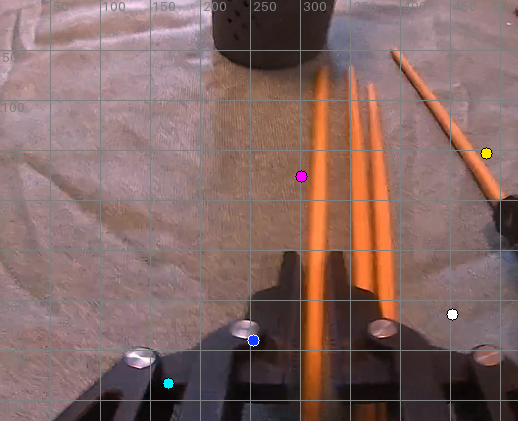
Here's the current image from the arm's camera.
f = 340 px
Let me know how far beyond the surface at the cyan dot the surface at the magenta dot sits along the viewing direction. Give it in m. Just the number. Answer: 0.085
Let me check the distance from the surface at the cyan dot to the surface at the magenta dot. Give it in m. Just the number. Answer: 0.110
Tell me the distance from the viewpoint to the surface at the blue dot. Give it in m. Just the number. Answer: 0.077
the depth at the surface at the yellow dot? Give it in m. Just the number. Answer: 0.160
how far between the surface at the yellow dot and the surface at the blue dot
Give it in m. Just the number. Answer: 0.166
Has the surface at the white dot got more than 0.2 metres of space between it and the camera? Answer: no
